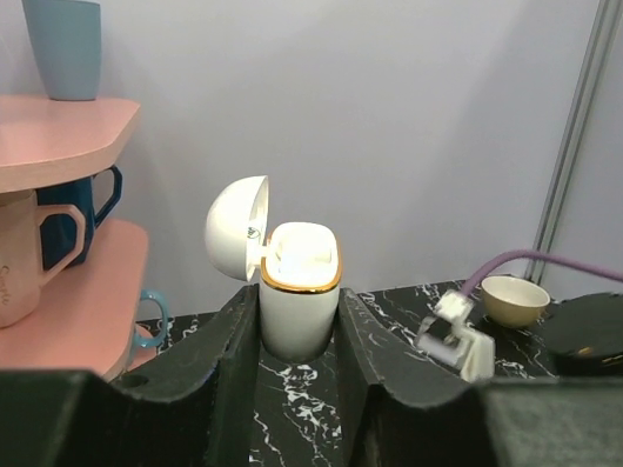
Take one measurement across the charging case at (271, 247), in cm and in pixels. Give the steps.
Actual size ≈ 5.1 cm
Edge pixels: (232, 185), (330, 338)
Size in the image = √((330 − 232)² + (338 − 185)²) = 182 px
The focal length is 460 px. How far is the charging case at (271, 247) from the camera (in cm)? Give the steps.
Depth = focal length × actual size / size in the image = 460 × 5.1 / 182 = 12.9 cm
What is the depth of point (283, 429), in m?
0.559
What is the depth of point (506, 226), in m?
0.981
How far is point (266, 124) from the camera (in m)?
0.707
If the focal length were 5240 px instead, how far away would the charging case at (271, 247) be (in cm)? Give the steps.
Depth = focal length × actual size / size in the image = 5240 × 5.1 / 182 = 146.8 cm
